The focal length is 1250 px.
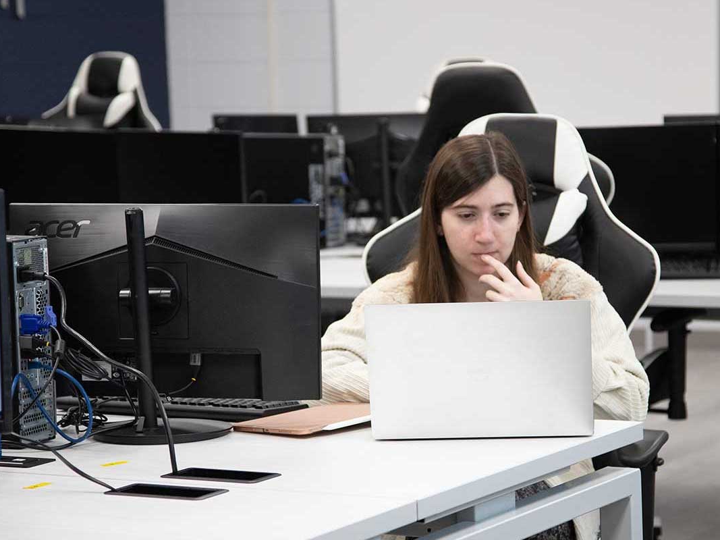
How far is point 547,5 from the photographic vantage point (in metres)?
7.49

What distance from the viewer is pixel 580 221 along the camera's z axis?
282 cm

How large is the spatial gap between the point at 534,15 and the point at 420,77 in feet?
2.97

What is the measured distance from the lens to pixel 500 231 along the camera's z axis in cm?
241

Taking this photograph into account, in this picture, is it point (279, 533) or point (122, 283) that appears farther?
point (122, 283)

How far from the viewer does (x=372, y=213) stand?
5484 mm

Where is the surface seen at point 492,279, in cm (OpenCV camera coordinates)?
(24, 2, 225)

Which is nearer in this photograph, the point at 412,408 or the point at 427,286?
the point at 412,408

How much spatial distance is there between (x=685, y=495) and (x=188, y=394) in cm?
237

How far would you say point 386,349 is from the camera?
74.6 inches

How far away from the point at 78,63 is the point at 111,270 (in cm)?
690

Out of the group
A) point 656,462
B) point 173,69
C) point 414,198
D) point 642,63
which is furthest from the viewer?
point 173,69

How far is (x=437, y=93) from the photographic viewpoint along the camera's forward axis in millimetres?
3574

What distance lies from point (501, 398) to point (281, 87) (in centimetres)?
710

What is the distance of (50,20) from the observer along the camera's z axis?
8.50 meters

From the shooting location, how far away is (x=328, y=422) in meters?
2.10

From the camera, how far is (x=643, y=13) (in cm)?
710

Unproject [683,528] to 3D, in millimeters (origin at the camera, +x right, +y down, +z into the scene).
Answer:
(950, 759, 3657)

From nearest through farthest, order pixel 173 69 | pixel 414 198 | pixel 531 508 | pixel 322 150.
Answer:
1. pixel 531 508
2. pixel 414 198
3. pixel 322 150
4. pixel 173 69

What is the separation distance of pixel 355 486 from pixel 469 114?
197cm

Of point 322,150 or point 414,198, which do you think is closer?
point 414,198

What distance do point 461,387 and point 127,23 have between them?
745 cm

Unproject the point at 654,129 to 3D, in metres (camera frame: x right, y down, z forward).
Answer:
(0.91, -0.43, 3.87)
